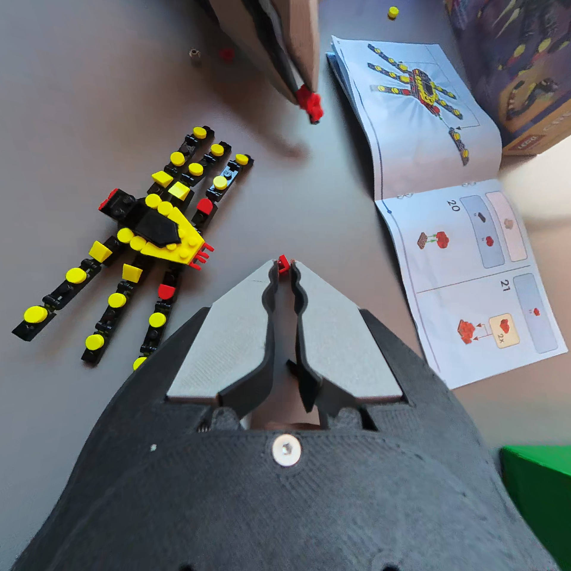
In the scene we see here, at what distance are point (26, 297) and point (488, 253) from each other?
292 millimetres

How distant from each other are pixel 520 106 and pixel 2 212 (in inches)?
13.51

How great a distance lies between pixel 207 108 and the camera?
0.170m

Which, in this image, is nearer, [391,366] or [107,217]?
[391,366]

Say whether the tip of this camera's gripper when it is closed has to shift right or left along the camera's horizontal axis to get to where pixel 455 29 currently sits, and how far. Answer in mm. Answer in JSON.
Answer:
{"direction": "right", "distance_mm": 149}

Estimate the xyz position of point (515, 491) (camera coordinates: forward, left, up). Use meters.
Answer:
(0.133, -0.128, -0.115)

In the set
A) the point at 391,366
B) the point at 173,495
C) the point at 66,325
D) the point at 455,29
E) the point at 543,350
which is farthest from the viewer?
the point at 455,29

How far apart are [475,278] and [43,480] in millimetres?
277

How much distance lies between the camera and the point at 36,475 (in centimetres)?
12.0

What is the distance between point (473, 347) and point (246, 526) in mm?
176

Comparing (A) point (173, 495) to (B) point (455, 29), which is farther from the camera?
(B) point (455, 29)

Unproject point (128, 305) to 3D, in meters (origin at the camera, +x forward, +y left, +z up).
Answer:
(0.140, 0.092, -0.012)

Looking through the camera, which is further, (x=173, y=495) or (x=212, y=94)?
(x=212, y=94)

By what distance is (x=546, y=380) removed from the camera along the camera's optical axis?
0.527 ft

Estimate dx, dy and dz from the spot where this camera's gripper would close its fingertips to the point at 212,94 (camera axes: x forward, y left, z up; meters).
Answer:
(0.020, 0.052, 0.124)

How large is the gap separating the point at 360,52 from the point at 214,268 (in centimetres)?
19.9

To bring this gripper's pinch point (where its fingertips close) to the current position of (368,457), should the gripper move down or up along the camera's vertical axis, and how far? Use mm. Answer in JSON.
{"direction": "down", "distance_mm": 49}

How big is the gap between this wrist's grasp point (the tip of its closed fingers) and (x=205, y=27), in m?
0.195

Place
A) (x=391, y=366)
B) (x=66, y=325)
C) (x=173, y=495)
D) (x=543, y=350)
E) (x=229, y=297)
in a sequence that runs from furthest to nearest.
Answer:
(x=543, y=350) > (x=66, y=325) > (x=229, y=297) > (x=391, y=366) > (x=173, y=495)

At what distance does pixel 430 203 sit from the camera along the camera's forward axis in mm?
172

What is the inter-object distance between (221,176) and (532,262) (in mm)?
223

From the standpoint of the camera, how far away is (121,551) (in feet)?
0.124

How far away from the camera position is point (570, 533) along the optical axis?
3.95 inches

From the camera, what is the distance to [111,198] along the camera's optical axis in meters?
0.132

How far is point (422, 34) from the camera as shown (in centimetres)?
20.7

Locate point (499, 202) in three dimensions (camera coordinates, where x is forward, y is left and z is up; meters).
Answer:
(0.176, -0.158, 0.061)

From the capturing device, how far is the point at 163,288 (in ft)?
0.440
